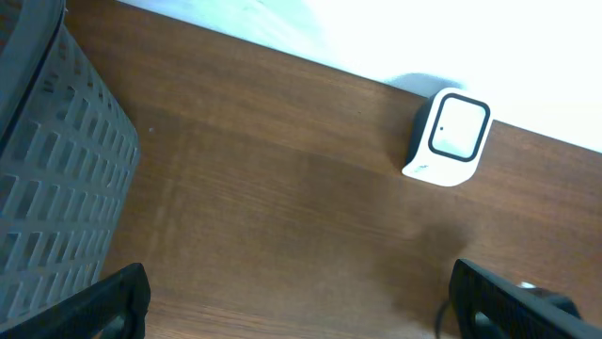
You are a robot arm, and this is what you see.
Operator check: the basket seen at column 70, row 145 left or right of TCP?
left
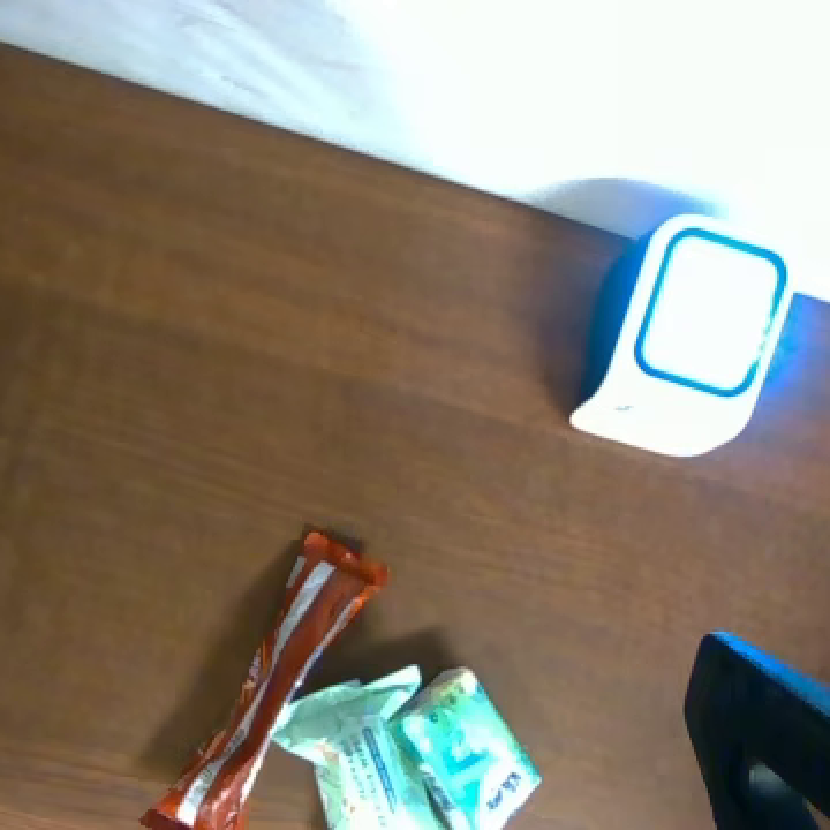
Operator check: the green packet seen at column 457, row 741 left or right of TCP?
right
